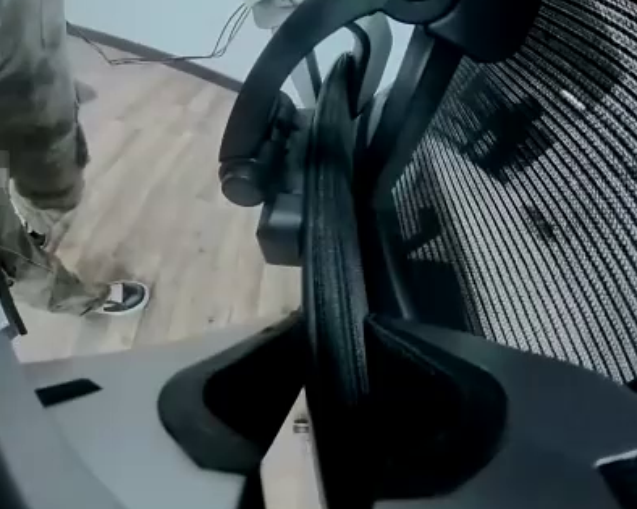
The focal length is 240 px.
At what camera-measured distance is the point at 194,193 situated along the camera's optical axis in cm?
110.2

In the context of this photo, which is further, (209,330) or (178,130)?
(178,130)

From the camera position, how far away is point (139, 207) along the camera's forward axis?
0.954m

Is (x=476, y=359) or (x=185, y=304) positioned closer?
(x=476, y=359)

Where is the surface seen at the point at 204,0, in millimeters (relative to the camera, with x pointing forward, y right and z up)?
(955, -793, 1562)

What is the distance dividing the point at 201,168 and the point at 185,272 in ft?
1.845

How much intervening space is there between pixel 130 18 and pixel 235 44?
887 millimetres

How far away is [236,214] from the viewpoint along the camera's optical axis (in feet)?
3.833

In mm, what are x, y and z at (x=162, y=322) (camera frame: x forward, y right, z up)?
(853, -572, -274)

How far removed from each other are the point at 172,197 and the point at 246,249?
0.430 meters

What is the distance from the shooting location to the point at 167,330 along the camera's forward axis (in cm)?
85.1

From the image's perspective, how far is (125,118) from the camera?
1045 millimetres

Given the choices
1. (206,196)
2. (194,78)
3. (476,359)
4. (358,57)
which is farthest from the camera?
(194,78)

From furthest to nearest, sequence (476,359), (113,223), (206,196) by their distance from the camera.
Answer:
(206,196)
(113,223)
(476,359)

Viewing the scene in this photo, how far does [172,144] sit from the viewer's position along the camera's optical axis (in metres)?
1.135

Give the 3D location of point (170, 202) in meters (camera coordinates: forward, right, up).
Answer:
(1.030, -0.689, 0.210)

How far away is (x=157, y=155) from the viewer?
107.1 centimetres

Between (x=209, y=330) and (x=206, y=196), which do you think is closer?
(x=209, y=330)

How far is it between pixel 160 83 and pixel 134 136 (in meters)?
0.574

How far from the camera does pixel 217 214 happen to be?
112.0 cm

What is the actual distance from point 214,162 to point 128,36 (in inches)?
54.54

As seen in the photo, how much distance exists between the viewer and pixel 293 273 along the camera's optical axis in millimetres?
1179

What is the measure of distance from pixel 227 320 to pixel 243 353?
0.982 m
